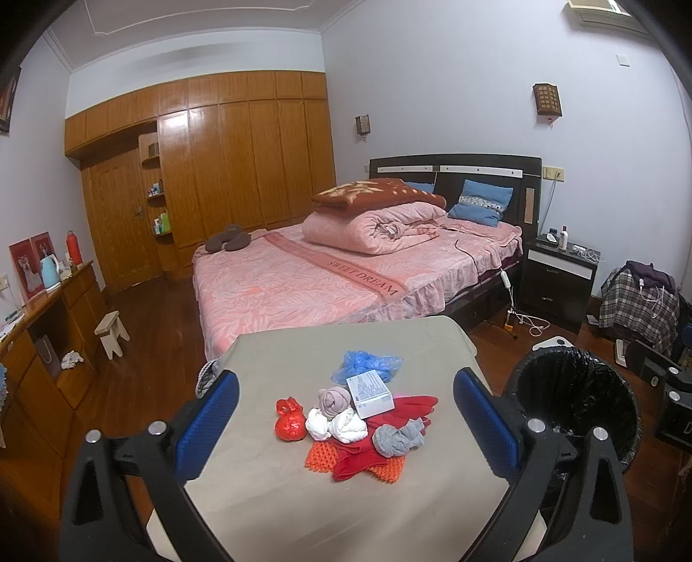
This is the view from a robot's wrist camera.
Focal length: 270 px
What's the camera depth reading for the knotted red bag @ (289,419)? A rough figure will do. It's about 38cm away.
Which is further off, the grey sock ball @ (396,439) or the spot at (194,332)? Looks like the spot at (194,332).
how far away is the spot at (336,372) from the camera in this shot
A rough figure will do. Maybe 51cm.
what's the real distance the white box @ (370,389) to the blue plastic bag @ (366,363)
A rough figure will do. It's about 10cm.
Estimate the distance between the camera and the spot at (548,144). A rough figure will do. The spot at (548,144) sits about 122cm away.
